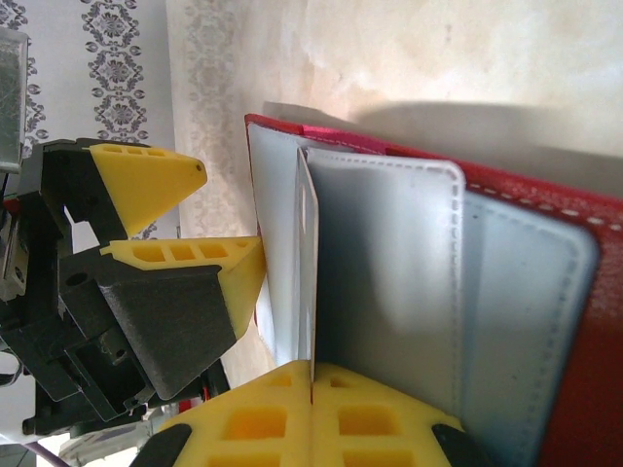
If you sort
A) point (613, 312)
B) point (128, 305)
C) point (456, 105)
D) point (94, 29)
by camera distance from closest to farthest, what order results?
1. point (613, 312)
2. point (456, 105)
3. point (128, 305)
4. point (94, 29)

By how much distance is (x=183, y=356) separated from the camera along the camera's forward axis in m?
0.138

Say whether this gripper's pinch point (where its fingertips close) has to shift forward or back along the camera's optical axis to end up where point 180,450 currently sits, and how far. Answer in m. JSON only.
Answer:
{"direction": "back", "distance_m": 0.036}

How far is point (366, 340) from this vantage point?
9.8 cm

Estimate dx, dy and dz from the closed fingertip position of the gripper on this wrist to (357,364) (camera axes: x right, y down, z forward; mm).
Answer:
(12, -2, 9)

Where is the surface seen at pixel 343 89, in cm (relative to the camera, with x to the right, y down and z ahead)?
(0.8, -4.0, 10.3)

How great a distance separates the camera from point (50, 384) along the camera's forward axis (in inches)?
5.62

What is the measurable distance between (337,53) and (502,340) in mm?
83

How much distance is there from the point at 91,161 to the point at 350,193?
172 millimetres

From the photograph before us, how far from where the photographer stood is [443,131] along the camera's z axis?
0.071m

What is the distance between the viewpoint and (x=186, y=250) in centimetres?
14.1

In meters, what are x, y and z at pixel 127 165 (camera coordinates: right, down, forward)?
(-0.104, -0.040, 0.214)

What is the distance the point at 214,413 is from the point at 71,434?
334mm

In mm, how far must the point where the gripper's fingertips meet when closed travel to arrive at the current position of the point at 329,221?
42

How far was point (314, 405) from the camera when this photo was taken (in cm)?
7.0

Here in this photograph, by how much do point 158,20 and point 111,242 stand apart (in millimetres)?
540

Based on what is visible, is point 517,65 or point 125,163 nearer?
point 517,65

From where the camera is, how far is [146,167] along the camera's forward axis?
0.220 meters

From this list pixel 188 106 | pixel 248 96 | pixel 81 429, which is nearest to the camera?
pixel 248 96

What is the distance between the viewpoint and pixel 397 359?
0.285 ft

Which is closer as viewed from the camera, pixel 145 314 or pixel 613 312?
pixel 613 312

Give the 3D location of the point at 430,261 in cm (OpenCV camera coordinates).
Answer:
(2.3, 0.5, 7.4)

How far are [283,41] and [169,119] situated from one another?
51.6cm

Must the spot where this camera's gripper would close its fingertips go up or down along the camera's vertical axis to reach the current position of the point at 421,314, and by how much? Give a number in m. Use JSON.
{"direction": "up", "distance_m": 0.020}

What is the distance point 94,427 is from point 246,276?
27.5cm

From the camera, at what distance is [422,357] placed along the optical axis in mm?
79

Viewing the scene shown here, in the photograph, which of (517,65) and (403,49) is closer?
(517,65)
